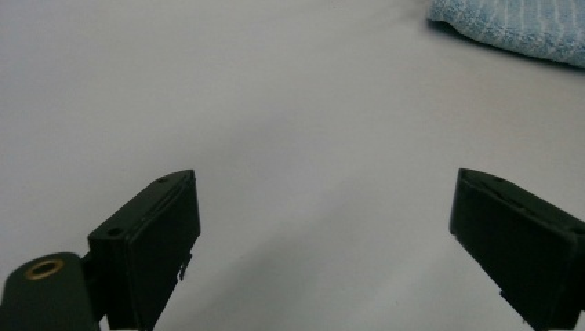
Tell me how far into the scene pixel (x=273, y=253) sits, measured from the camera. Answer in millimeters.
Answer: It's 137mm away.
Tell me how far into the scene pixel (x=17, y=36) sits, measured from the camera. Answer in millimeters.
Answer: It's 223mm away.
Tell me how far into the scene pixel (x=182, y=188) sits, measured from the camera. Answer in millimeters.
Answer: It's 84mm away.
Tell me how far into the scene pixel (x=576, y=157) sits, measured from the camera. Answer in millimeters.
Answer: It's 188mm away.
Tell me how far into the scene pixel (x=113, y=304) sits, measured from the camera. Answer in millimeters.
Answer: It's 66mm away.
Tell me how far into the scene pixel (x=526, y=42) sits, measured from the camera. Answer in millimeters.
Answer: It's 250mm away.
